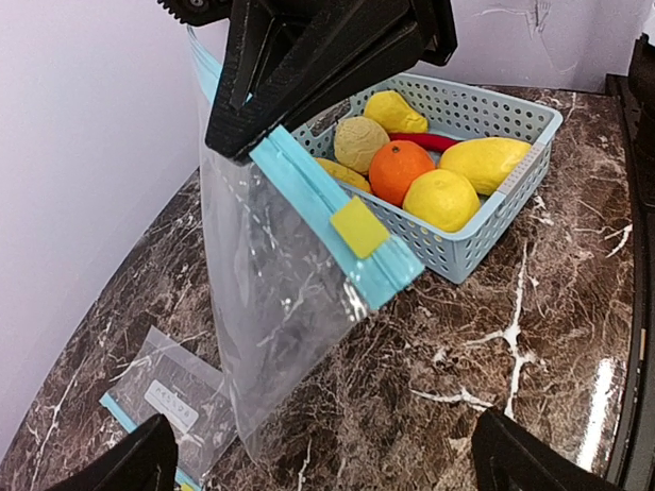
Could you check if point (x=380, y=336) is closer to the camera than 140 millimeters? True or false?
False.

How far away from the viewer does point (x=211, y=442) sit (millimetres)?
312 millimeters.

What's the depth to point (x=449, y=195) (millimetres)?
310 millimeters.

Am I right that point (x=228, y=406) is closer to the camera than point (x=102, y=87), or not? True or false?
True.

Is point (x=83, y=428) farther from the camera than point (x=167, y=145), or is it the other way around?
Point (x=167, y=145).

